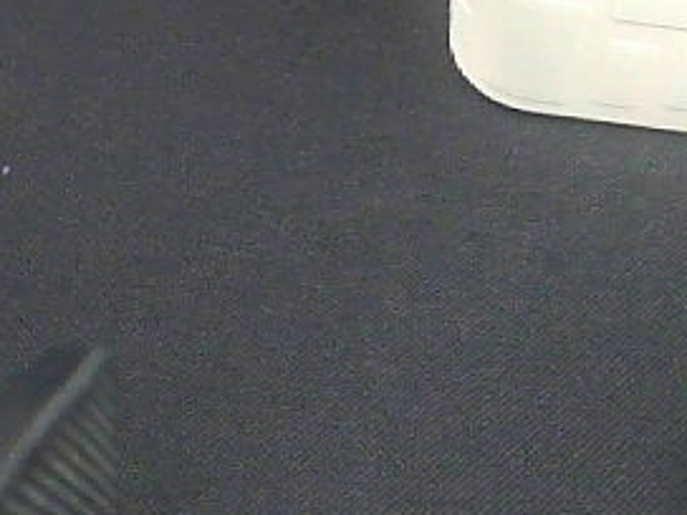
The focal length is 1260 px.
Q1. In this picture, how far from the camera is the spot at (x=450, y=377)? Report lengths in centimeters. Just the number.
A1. 39.7

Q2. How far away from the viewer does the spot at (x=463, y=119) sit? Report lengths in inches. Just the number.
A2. 17.7

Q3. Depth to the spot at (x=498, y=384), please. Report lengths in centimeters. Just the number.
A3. 39.6

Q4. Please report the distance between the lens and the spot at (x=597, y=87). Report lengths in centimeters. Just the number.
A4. 42.9

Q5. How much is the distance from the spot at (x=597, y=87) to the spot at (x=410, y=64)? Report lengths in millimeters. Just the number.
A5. 73

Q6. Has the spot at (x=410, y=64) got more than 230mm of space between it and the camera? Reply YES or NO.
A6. YES.

